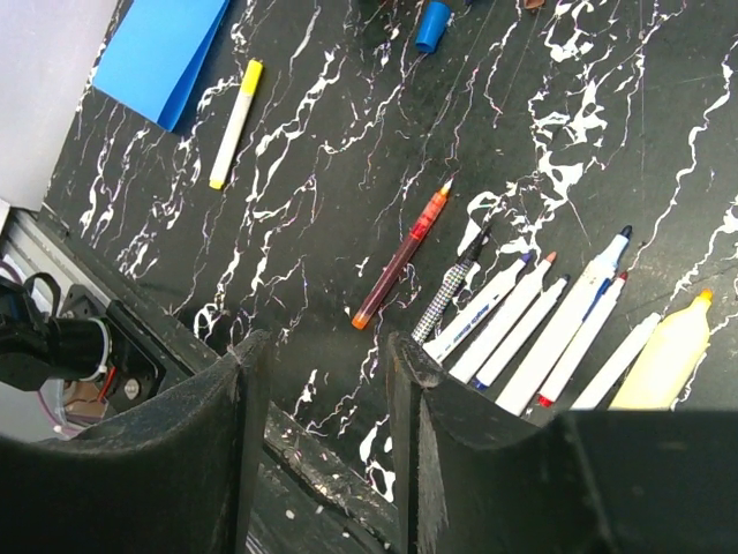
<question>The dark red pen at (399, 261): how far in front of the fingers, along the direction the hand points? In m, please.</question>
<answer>around 0.153 m</answer>
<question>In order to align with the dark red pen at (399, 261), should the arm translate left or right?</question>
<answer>right</answer>
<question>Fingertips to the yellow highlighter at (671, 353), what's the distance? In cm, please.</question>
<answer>around 19.8 cm</answer>
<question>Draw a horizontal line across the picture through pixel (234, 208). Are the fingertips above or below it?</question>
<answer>below</answer>
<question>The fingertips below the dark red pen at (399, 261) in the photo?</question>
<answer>yes</answer>
